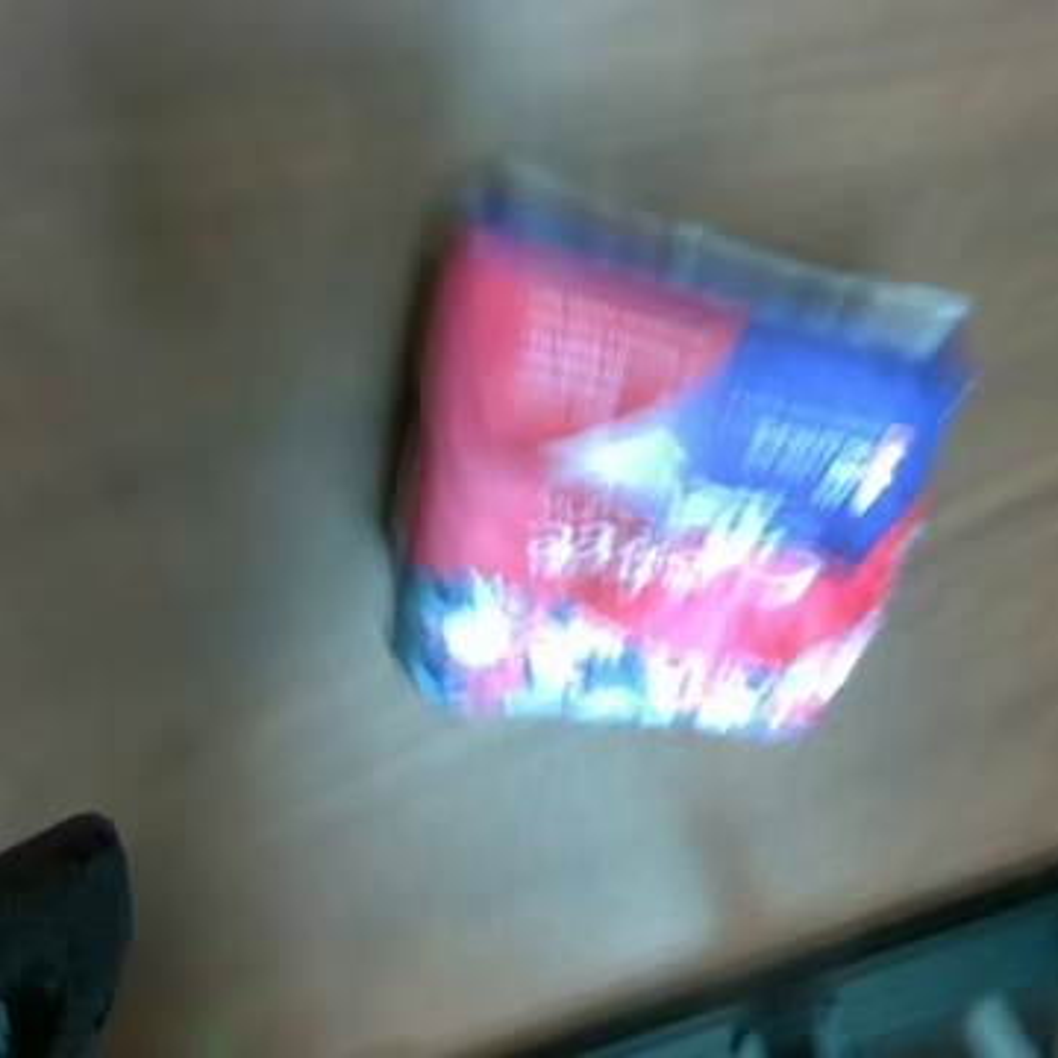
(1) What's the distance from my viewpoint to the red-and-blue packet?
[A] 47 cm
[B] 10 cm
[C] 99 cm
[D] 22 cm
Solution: D
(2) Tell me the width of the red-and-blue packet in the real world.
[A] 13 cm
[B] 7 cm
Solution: A
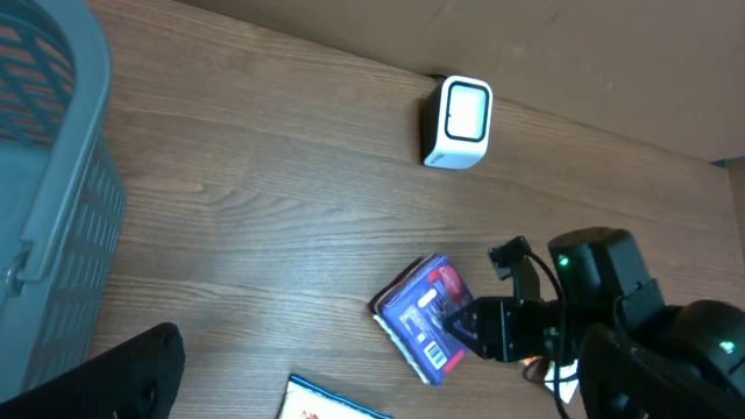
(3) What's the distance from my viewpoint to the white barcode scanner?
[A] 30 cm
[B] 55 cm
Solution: B
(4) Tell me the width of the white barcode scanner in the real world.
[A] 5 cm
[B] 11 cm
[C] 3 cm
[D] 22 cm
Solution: B
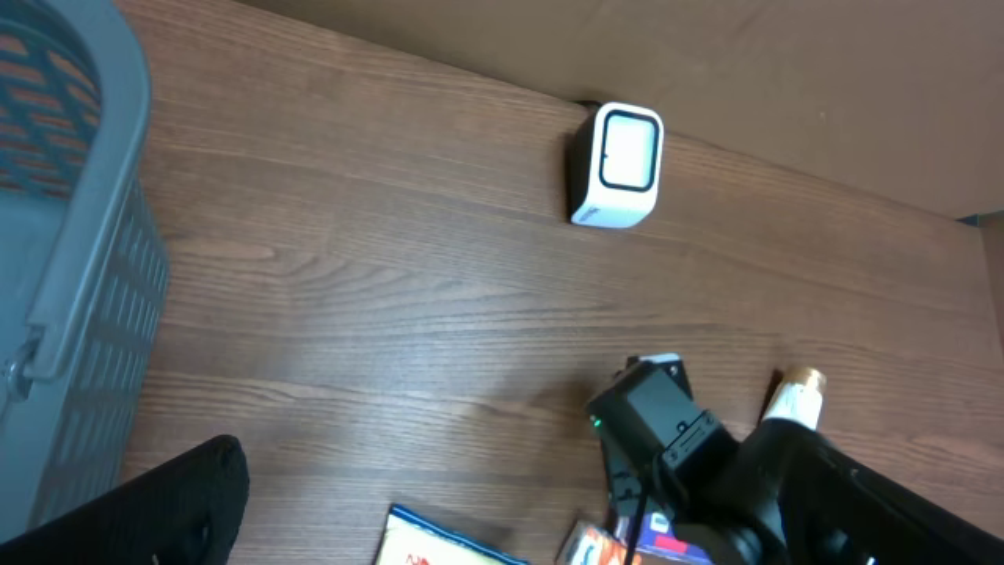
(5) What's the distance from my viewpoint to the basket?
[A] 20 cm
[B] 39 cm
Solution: A
